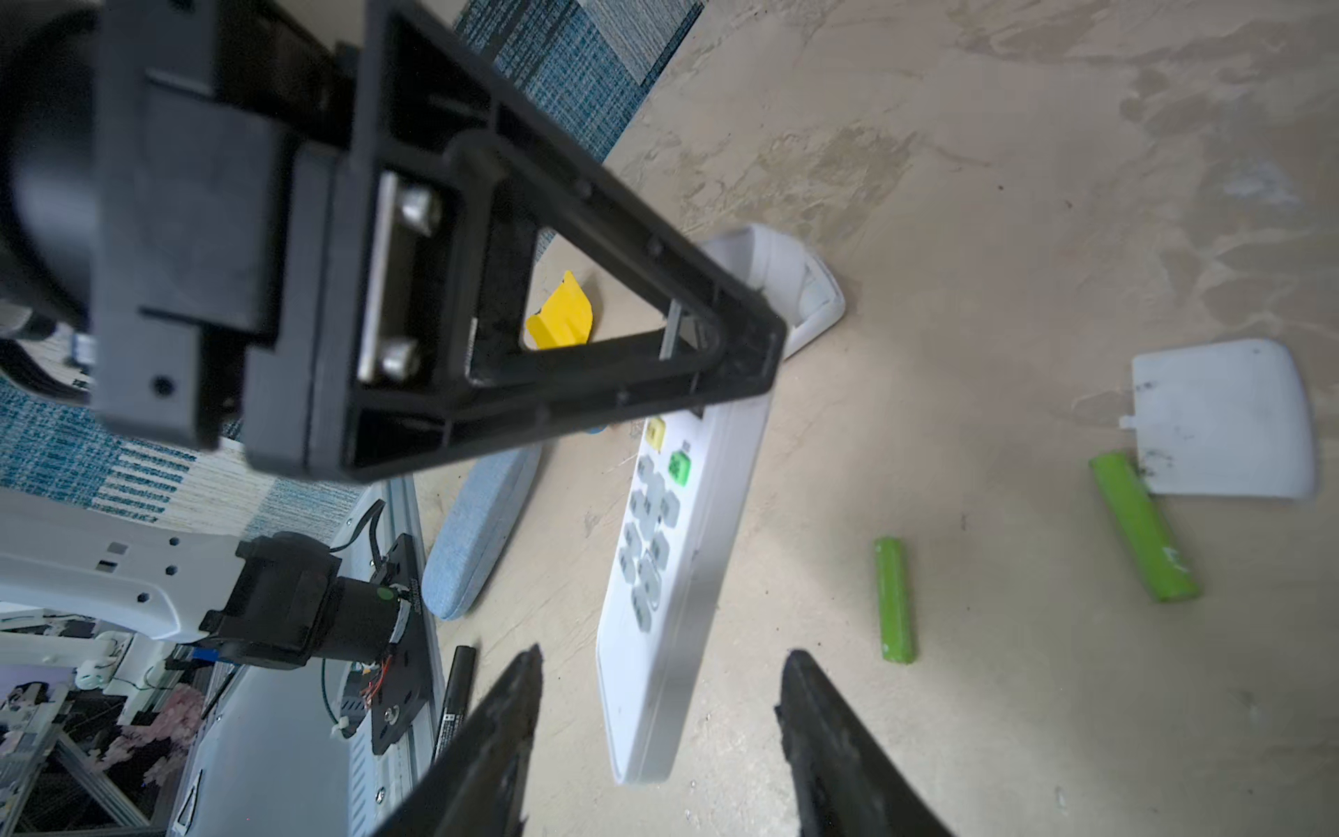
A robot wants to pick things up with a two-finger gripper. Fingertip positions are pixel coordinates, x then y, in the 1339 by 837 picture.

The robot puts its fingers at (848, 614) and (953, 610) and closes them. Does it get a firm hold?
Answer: Yes

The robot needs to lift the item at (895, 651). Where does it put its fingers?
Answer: [[854, 600], [942, 602]]

